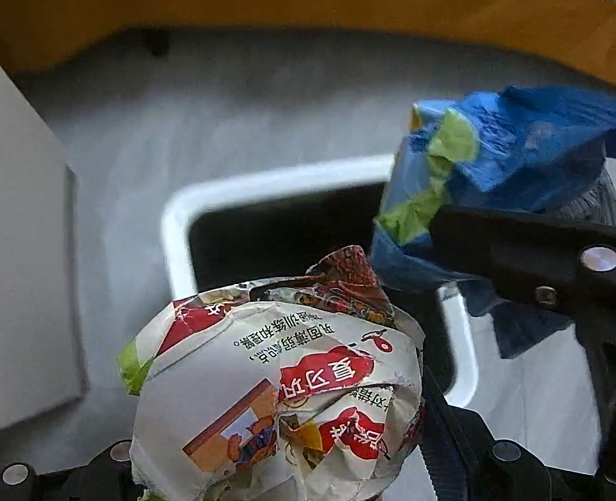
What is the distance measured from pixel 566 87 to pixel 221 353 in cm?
12.1

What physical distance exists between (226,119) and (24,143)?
0.336 metres

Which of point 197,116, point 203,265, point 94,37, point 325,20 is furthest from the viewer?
point 197,116

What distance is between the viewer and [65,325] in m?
0.404

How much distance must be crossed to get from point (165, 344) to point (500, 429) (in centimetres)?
69.6

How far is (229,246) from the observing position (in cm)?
30.8

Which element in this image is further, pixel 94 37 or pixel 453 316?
pixel 94 37

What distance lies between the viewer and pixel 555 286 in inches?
2.49

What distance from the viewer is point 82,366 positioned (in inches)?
19.05

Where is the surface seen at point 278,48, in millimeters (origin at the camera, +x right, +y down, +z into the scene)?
(-53, -370, 649)

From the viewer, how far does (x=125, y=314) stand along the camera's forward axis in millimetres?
516

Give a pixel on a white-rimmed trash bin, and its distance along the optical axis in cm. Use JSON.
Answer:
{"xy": [183, 213], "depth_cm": 26.6}

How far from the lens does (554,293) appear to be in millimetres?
64

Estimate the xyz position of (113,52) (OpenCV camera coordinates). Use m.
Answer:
(-0.357, -0.374, 0.596)

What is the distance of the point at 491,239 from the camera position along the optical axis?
3.23 inches

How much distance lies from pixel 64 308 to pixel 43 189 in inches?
5.73

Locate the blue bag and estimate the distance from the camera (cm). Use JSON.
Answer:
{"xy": [496, 168], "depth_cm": 10.2}

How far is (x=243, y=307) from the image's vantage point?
7.8 cm

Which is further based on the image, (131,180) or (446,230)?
(131,180)
